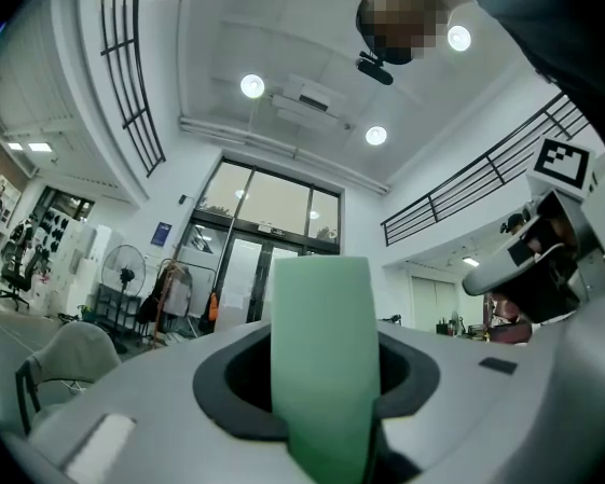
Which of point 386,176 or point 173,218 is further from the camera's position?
point 386,176

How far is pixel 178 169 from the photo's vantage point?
117.18 inches

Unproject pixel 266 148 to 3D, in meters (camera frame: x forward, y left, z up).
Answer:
(3.677, 0.901, 2.323)

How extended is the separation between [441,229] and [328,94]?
3587 mm

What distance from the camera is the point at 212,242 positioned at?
3044 mm

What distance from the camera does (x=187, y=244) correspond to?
2856 mm

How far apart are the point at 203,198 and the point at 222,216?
66.8 cm

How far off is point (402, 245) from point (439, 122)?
10.368 ft

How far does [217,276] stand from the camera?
278.8cm

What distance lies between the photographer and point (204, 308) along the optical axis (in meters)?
2.515

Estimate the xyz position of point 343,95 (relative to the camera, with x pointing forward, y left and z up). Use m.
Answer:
(2.660, -0.825, 3.096)

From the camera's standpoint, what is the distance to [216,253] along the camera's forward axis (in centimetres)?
298.4

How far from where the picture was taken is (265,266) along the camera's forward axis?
3200 mm

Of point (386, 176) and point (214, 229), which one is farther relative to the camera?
point (386, 176)

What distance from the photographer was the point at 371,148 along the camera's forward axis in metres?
3.981

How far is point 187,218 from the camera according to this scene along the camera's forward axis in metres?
2.852

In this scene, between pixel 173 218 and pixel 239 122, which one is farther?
pixel 239 122

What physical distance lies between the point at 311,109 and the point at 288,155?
1.253 metres

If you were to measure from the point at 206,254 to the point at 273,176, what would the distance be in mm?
2606

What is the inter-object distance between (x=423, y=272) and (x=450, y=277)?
1879 millimetres

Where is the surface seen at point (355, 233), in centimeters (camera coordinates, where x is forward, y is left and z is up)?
(393.0, -131.6, 21.5)
